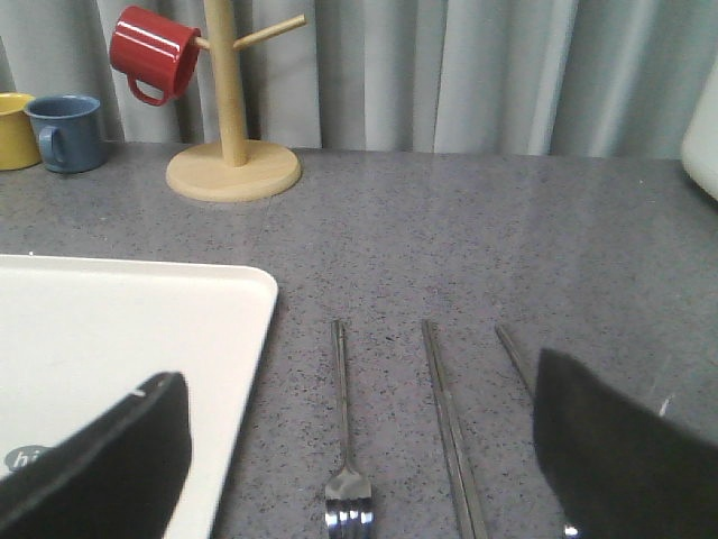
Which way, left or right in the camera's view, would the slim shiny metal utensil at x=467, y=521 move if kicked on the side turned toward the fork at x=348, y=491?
Right.
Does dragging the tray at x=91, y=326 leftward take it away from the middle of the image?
Yes.
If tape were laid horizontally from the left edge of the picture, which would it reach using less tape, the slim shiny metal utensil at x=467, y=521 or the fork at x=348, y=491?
The fork.
